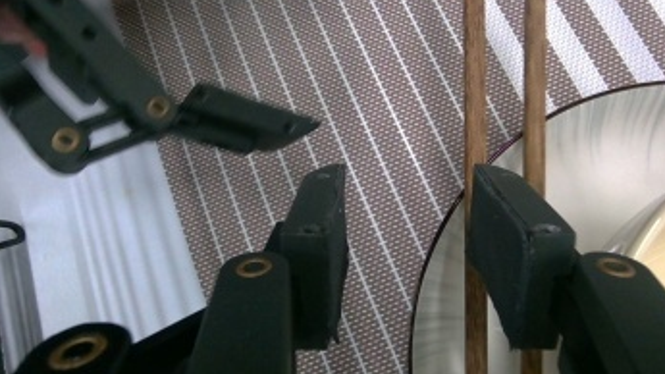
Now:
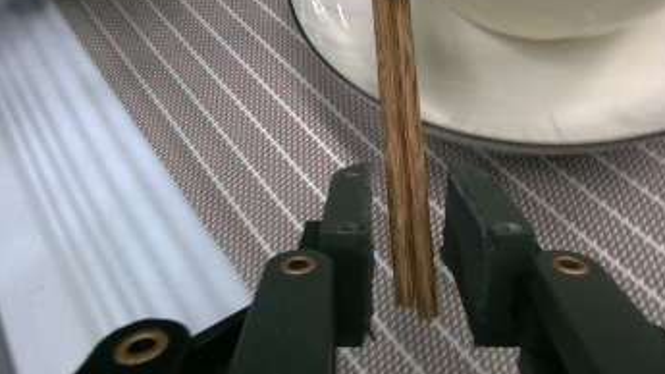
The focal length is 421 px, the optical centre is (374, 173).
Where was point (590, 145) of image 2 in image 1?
out of view
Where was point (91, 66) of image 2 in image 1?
[176, 222]
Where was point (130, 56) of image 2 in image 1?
[218, 228]
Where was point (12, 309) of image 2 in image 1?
out of view
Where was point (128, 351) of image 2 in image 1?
on the gripper
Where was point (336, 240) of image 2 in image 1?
on the gripper
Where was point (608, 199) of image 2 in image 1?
out of view
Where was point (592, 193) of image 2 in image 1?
out of view
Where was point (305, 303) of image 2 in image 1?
on the gripper
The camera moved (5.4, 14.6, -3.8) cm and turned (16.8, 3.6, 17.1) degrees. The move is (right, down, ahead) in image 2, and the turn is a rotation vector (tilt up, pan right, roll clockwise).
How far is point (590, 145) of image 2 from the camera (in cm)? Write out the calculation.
Match in image 1: out of view, so can't triangulate
Depth by eye ≈ 10.8 cm
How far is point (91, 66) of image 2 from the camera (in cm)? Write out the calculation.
Match in image 1: (176, 222)
Lens distortion: small
With the camera's turn undone = (176, 222) rotated by (-16.8, -3.6, -17.1) degrees = (166, 429)
Disparity in y = 429 − 66 = 363 px
Pixels from centre = 429 − 173 = 256 px
Depth = (focal length × move down − pixels from centre × move ahead) / disparity = (421 × 14.6 − 256 × (-3.8)) / 363 = (6146.6 − (-972.8)) / 363 = 7119.4 / 363 = 19.6 cm
